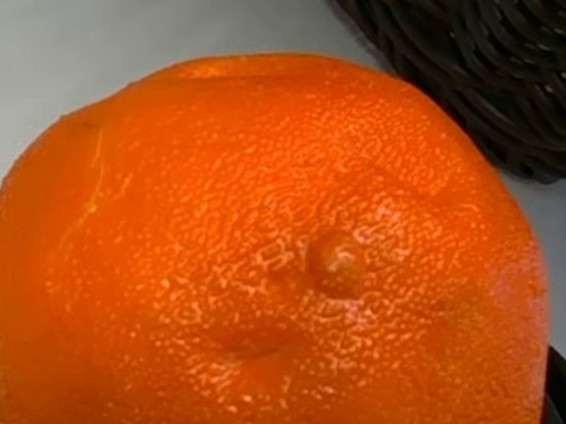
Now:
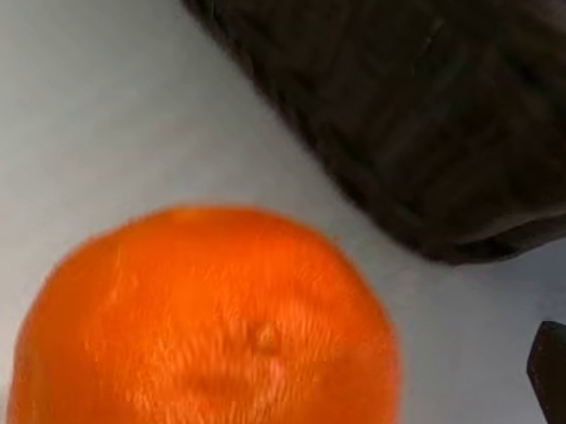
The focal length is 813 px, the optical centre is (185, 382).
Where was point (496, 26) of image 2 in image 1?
out of view
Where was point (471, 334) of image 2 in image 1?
out of view
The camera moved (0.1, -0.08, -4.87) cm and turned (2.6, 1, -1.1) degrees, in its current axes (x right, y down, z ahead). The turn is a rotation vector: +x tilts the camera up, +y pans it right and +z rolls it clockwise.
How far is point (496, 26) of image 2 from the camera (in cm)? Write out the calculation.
Same point in image 1: out of view, so can't triangulate
Estimated depth: about 13.5 cm
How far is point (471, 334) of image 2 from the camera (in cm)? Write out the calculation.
Same point in image 1: out of view, so can't triangulate
Estimated depth: about 22.6 cm
